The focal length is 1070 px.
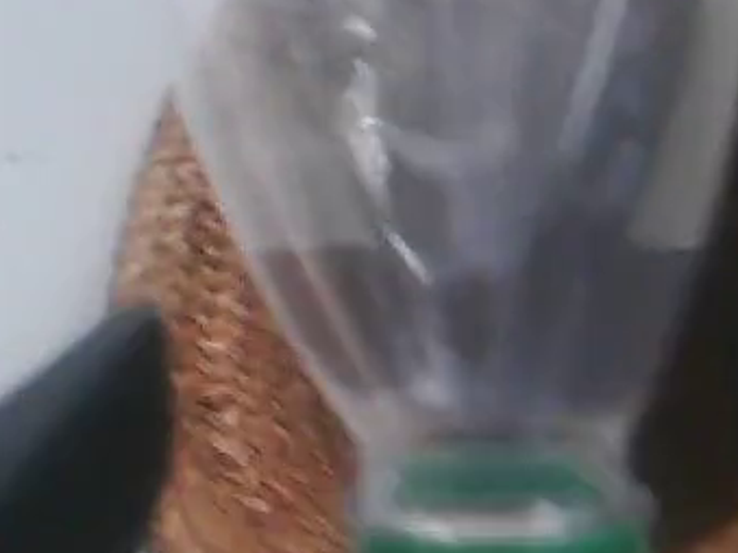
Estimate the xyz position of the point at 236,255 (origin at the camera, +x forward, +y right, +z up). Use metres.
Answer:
(0.323, -0.039, 0.006)

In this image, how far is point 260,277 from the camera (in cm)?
32.2

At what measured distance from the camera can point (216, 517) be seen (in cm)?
27.3

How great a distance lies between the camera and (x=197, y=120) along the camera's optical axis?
12.79 inches

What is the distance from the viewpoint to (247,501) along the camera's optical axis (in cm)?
28.1

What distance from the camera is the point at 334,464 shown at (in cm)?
30.7

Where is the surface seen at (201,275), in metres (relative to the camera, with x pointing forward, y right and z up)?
(0.319, -0.049, 0.001)

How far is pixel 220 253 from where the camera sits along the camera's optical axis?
32.2 centimetres

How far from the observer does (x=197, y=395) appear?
11.83 inches

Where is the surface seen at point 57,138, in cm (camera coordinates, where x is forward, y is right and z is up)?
(30.3, -8.7, 3.9)

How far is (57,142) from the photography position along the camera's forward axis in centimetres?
30.3

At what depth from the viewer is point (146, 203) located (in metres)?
0.325
